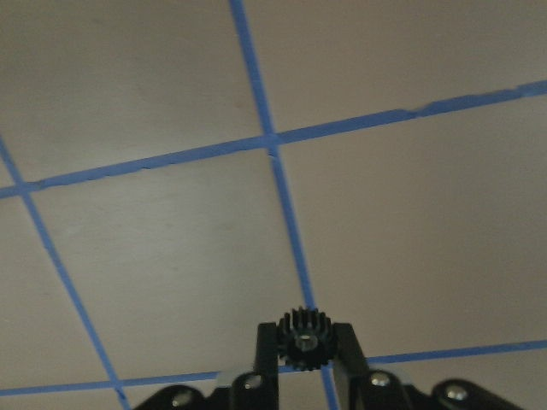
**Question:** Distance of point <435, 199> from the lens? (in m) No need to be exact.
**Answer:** ~0.33 m.

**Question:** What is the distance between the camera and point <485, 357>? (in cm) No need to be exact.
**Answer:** ~39 cm.

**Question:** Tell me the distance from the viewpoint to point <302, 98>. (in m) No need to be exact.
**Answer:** ~0.31 m.

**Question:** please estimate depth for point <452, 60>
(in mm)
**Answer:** ~289 mm.

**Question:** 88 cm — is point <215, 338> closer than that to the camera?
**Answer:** Yes.

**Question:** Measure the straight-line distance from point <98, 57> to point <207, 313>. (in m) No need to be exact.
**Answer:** ~0.25 m.

